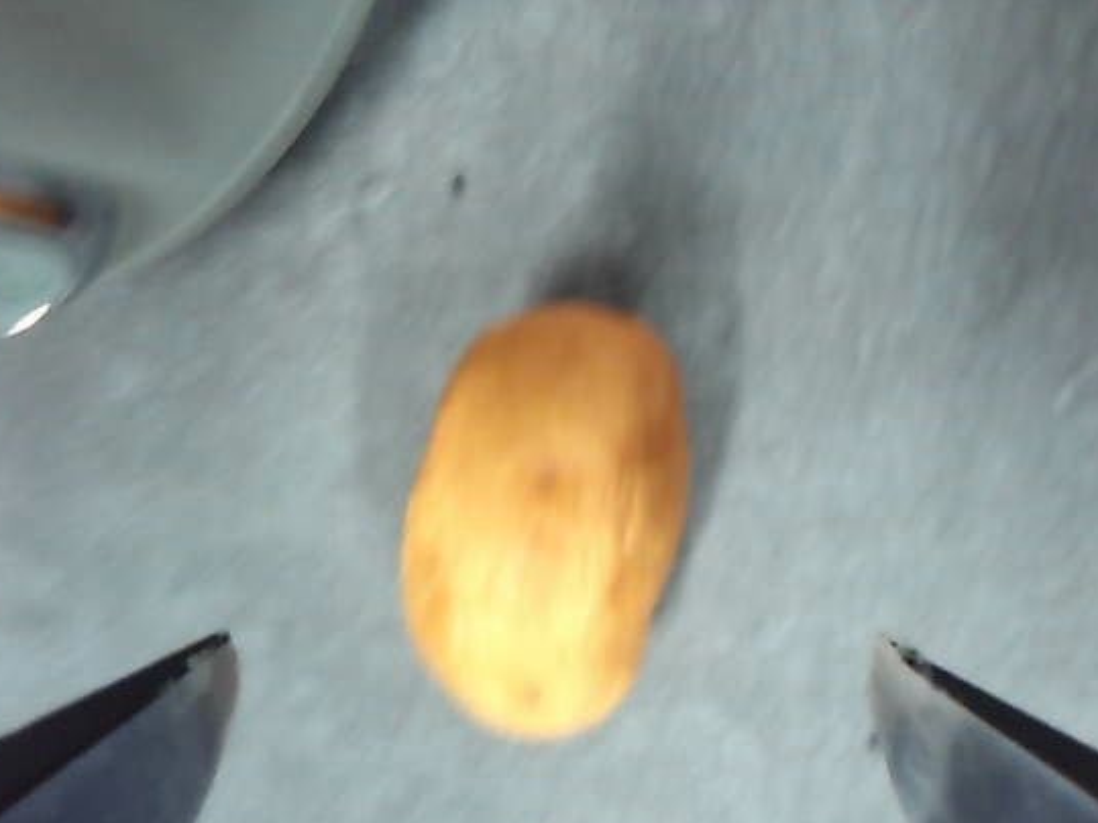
is the potato near (549, 494) thinner than 4 cm across
True or false?

False

Work out how long the potato near (549, 494) is. Give it in centimeters.

9.5 cm

